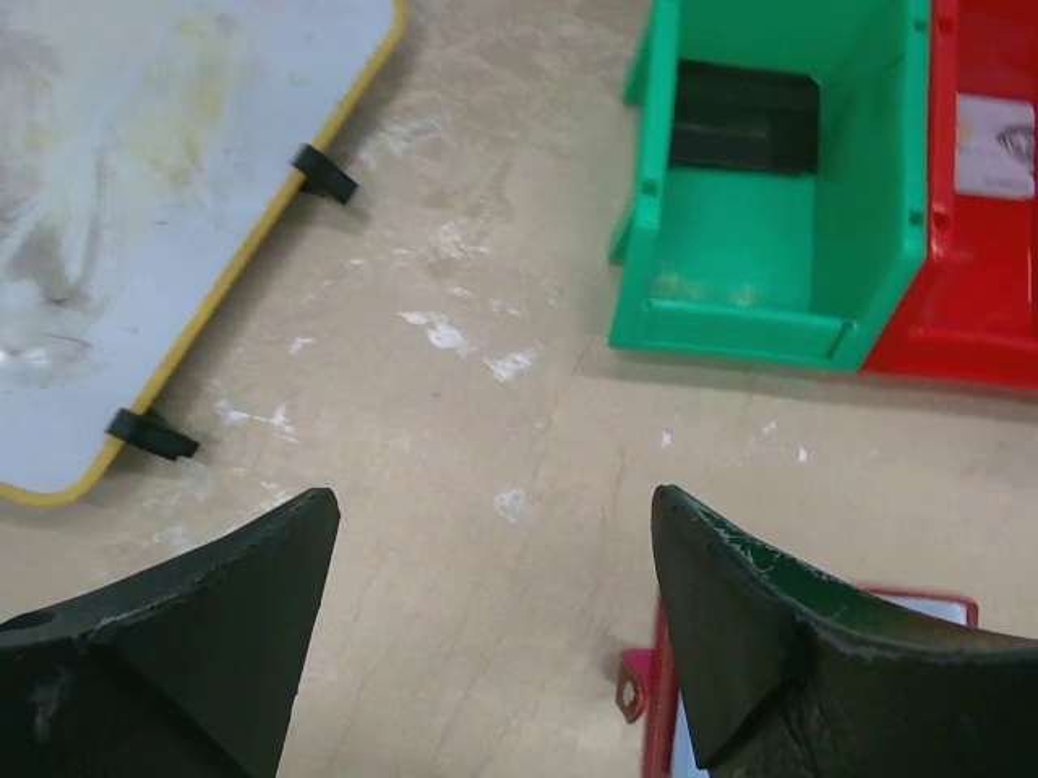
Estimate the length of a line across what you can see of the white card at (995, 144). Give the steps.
Actual size ≈ 5.5 cm
Edge pixels: (995, 99), (995, 196)
Apparent size = 196 − 99 = 97 px
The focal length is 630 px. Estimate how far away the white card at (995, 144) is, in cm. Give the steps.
Depth = focal length × actual size ÷ apparent size = 630 × 5.5 ÷ 97 = 35.7 cm
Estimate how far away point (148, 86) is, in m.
0.267
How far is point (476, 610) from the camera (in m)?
0.306
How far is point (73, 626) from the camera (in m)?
0.068
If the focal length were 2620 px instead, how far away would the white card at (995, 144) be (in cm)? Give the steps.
Depth = focal length × actual size ÷ apparent size = 2620 × 5.5 ÷ 97 = 148.6 cm
